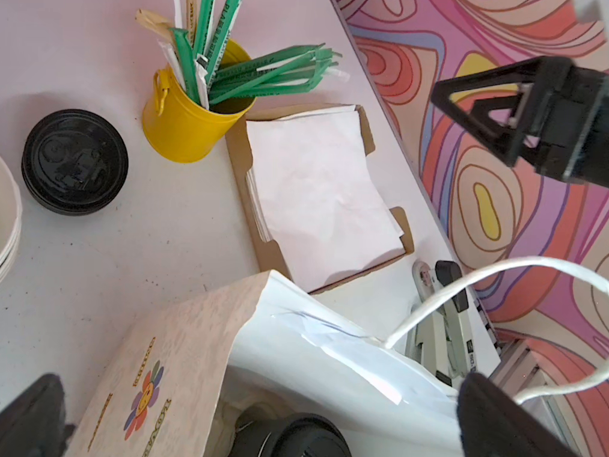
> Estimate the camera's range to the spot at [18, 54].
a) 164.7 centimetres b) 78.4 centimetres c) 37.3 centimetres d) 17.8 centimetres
c) 37.3 centimetres
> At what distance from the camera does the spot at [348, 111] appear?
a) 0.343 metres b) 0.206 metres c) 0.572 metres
c) 0.572 metres
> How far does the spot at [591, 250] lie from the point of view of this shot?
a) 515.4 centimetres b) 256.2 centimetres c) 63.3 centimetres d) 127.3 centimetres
c) 63.3 centimetres
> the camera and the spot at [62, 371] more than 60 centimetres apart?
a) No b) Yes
a) No
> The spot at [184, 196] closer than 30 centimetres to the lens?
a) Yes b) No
b) No
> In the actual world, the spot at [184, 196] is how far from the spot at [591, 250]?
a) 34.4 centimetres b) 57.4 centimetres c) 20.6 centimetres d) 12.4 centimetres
b) 57.4 centimetres
